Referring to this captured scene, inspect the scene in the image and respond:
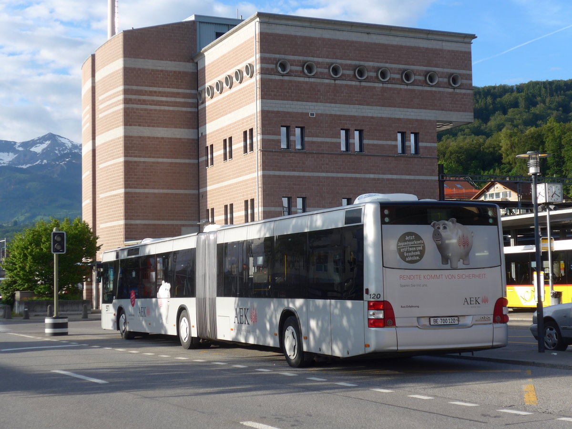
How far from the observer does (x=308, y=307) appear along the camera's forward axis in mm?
13750

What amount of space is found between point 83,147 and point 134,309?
41.9 metres

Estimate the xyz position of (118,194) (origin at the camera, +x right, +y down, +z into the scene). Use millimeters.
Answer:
(-10959, -1298, 49938)

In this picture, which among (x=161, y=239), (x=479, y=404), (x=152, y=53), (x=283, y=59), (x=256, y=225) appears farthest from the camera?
(x=152, y=53)

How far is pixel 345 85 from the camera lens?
43.0m

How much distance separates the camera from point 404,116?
44.5 m

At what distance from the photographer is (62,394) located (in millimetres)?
11008

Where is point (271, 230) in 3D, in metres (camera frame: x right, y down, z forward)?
(-0.28, 0.33, 15.35)

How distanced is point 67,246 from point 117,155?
703 centimetres

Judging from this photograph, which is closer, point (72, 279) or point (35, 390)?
point (35, 390)

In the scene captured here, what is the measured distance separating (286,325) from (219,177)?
108 ft

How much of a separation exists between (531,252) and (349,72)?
15.9 m

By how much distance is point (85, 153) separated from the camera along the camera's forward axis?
5944 centimetres

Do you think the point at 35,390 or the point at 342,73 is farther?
the point at 342,73

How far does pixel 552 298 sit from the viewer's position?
1147 inches

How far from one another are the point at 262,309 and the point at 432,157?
104ft

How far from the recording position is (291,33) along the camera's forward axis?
41.7 m

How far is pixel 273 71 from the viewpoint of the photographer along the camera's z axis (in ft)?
135

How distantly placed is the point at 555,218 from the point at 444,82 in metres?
16.0

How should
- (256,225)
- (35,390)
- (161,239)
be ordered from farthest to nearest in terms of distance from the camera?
(161,239) > (256,225) > (35,390)

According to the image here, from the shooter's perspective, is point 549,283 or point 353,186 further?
point 353,186

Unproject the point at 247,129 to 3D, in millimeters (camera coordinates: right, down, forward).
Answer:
(-2170, -4753, 42531)

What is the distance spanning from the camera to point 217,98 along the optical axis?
4675 cm
